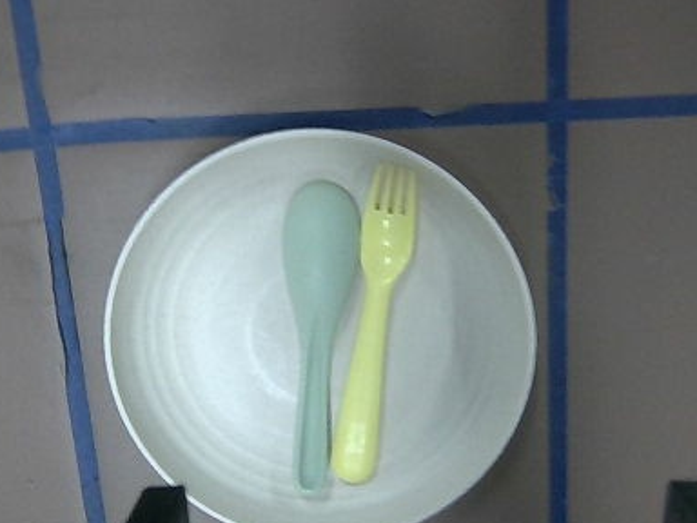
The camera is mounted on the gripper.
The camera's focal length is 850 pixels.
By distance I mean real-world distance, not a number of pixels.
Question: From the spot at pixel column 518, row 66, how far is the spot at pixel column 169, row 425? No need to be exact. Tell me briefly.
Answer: About 24 cm apart.

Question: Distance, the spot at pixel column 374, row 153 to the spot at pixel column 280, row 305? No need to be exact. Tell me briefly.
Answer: About 9 cm, straight-line.

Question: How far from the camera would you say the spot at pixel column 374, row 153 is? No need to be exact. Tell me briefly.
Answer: About 40 cm from the camera.

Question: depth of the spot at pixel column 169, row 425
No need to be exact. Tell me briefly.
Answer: 42 cm, roughly.

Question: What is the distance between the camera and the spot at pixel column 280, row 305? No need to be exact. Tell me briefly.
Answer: 42 cm or so.

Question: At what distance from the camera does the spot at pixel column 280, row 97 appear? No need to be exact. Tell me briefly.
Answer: The depth is 40 cm.

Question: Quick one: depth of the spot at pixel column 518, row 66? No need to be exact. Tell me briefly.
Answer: Its depth is about 40 cm.

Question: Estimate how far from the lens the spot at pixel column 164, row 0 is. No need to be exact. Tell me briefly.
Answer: 39 cm, roughly.

